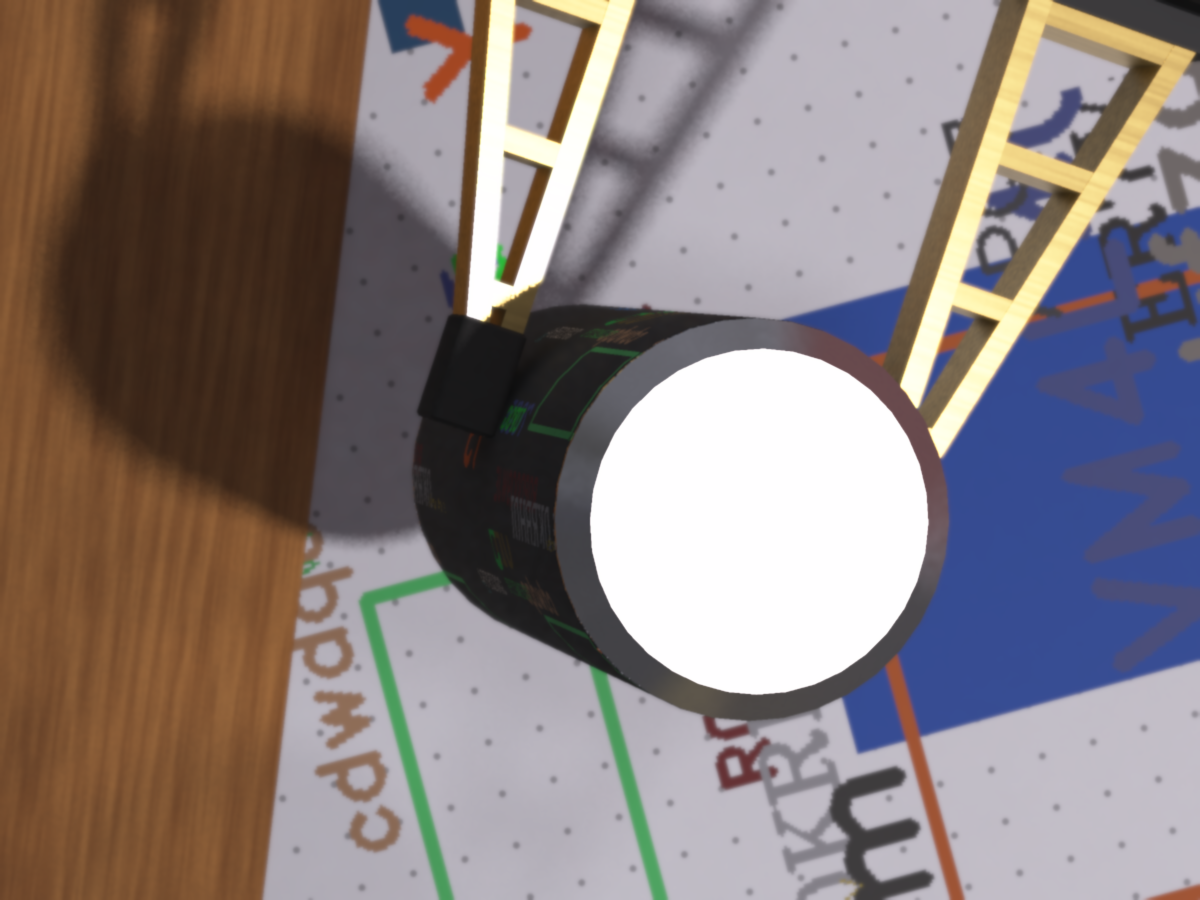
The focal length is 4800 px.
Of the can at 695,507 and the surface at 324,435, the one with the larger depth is the surface at 324,435.
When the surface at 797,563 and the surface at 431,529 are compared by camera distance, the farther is the surface at 431,529.
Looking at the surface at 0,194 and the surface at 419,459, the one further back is the surface at 0,194.
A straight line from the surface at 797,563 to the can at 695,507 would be 1.6 cm long.
